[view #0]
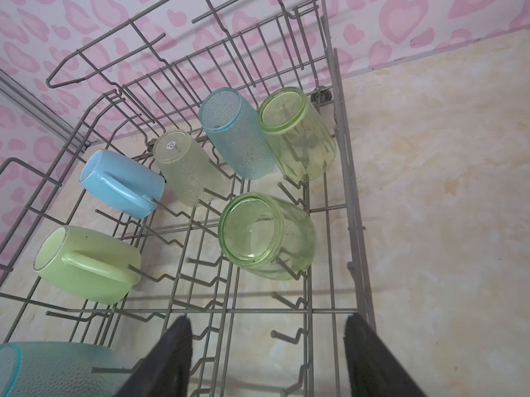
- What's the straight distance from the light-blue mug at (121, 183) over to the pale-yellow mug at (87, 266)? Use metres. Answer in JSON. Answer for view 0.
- {"result_m": 0.127}
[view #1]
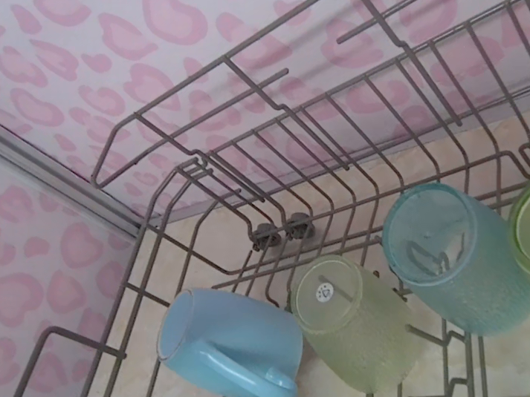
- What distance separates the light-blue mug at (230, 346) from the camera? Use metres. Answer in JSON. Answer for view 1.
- {"result_m": 0.405}
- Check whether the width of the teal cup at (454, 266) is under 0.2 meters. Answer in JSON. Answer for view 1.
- {"result": true}
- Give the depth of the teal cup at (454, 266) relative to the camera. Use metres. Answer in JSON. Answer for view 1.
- {"result_m": 0.273}
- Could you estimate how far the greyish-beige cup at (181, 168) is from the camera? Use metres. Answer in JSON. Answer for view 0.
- {"result_m": 0.351}
